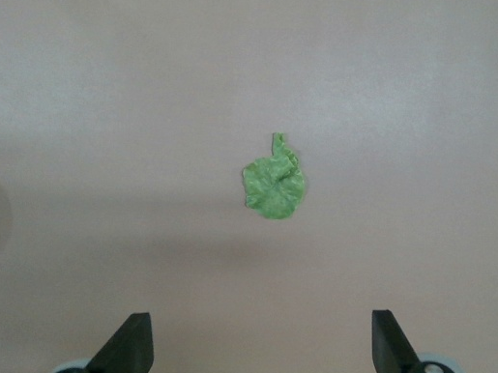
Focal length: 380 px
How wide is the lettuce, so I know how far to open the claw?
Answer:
10.5cm
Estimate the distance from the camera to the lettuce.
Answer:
63.9cm
